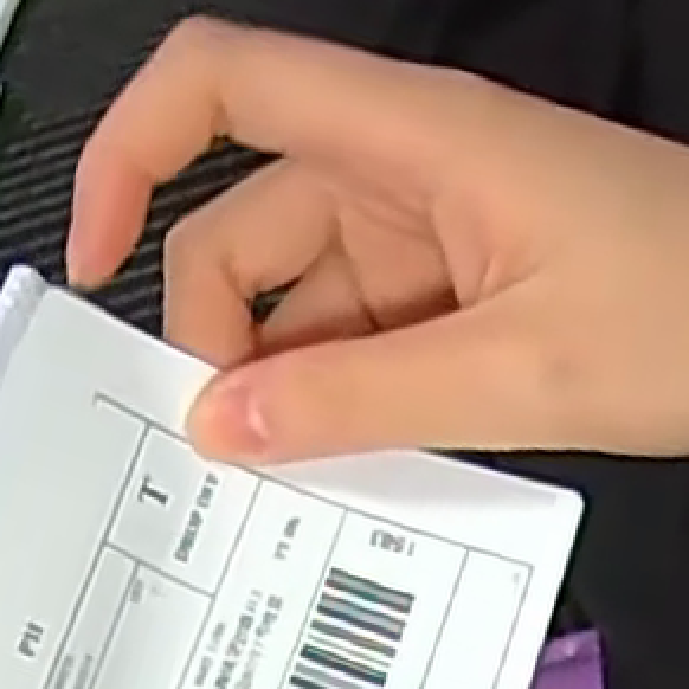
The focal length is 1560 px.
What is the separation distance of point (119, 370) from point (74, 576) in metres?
0.036

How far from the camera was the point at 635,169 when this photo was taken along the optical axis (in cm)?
25.2

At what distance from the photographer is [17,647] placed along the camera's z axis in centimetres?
23.6

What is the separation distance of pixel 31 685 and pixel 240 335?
7.1 cm

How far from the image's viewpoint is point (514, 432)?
24.5 cm

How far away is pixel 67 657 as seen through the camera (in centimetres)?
24.0

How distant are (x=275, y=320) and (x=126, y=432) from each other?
0.119 ft

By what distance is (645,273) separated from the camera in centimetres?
23.9

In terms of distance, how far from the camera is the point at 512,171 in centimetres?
24.3

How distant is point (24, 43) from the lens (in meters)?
0.940

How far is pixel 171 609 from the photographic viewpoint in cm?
25.2

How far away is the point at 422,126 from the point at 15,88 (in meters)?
0.725

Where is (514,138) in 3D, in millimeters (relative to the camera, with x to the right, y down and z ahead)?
(26, -32, 248)

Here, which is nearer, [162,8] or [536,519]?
[536,519]

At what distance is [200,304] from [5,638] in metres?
0.069

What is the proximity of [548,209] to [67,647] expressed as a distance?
0.100 meters

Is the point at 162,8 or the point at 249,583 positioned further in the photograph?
the point at 162,8

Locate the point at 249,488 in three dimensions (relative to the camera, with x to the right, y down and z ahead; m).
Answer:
(-0.016, 0.024, 0.262)

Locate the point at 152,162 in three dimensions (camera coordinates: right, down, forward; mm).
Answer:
(-30, -28, 244)

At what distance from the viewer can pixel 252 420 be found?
0.256m
